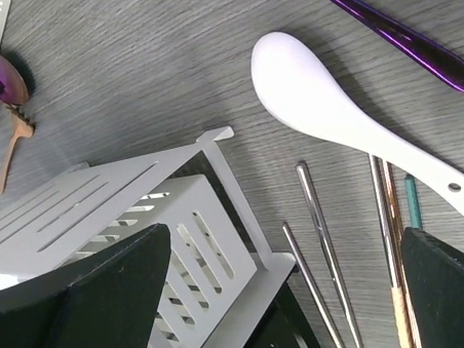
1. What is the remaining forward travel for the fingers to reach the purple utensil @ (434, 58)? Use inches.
2.5 in along the approach axis.
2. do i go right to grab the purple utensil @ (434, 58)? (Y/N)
Y.
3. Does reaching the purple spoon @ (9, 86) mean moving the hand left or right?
The answer is left.
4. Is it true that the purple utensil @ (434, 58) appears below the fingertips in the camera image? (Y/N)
N.
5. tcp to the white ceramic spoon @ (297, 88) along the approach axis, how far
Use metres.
0.070 m more.
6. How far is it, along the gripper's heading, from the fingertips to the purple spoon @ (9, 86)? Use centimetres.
Estimated 17.2 cm.
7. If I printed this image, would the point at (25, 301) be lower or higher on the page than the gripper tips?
In the image, the point at (25, 301) appears lower than the gripper tips.
